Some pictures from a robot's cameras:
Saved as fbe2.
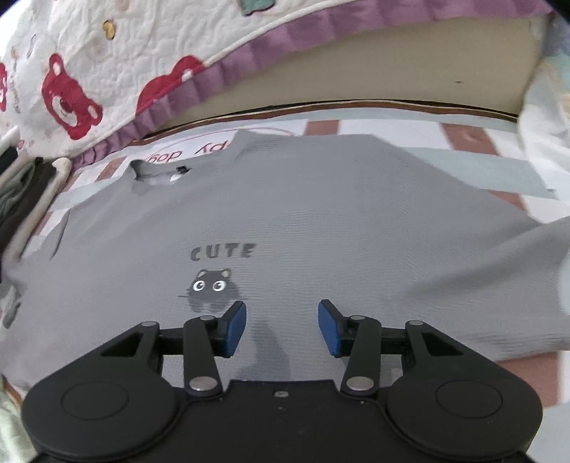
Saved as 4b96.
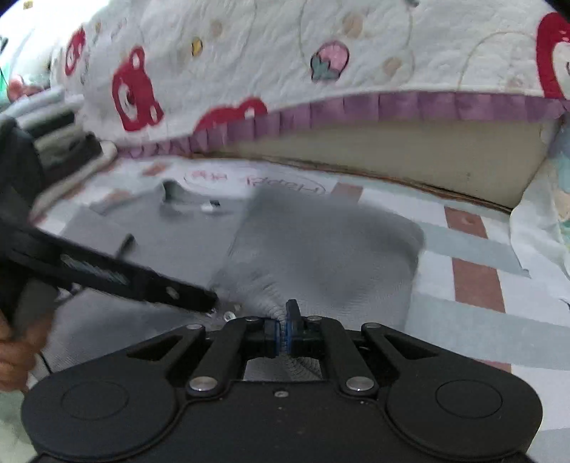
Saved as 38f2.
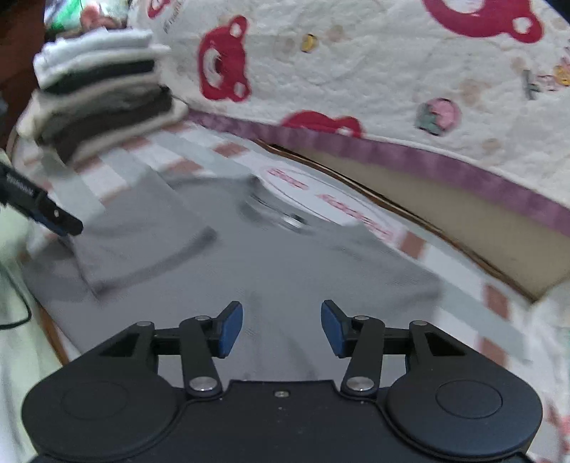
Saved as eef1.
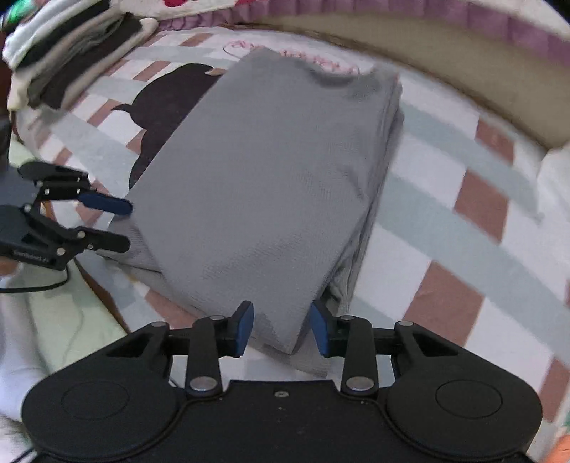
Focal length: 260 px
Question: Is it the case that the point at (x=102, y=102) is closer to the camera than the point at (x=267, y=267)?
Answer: no

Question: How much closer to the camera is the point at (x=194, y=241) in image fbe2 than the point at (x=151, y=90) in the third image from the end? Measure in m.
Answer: 0.272

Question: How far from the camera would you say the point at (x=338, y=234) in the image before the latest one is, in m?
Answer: 0.406

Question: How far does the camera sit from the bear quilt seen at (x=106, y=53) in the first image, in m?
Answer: 0.313

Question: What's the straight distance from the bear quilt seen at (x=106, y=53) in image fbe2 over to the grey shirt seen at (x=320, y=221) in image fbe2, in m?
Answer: 0.501

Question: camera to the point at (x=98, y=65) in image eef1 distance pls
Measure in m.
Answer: 0.436

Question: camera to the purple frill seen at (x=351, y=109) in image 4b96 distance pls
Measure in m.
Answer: 0.364

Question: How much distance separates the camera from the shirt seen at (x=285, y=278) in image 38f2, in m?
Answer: 0.328

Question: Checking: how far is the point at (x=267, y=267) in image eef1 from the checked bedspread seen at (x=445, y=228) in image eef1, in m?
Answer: 0.180

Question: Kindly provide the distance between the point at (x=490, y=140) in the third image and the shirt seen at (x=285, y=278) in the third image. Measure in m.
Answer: 0.382

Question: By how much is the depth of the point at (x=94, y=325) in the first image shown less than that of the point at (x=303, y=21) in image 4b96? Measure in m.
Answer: 0.098

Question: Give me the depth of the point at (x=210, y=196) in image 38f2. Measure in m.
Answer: 0.427

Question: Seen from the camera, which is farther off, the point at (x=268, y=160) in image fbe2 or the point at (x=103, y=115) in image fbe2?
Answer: point at (x=103, y=115) in image fbe2

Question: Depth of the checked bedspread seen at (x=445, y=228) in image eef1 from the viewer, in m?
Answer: 0.227

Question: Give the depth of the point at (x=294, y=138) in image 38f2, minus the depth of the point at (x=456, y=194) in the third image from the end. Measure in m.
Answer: 0.169

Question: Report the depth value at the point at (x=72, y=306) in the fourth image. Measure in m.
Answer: 0.208

